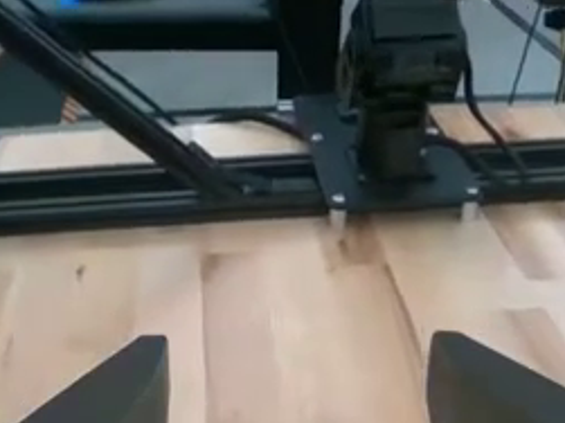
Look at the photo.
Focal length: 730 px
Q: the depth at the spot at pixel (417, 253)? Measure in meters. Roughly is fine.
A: 0.56 meters
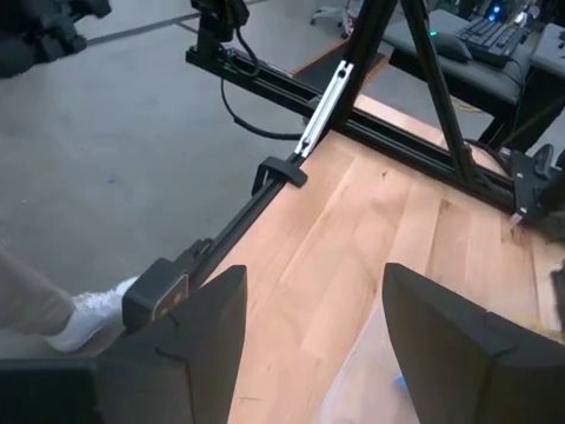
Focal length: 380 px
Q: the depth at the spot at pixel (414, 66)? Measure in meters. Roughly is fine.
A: 0.88 meters
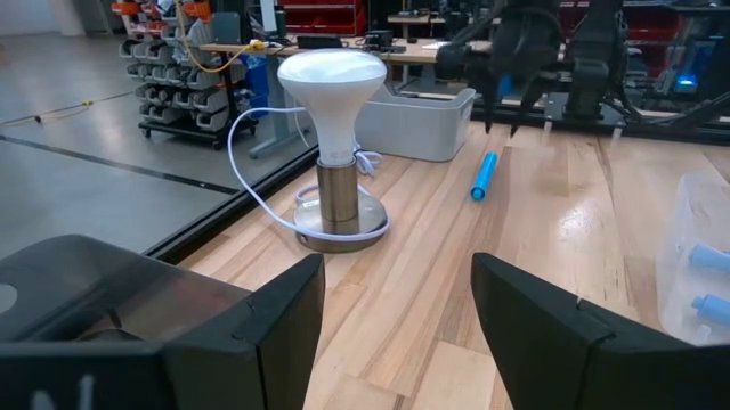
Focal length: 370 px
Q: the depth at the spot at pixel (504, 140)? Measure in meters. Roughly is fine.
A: 0.63 meters
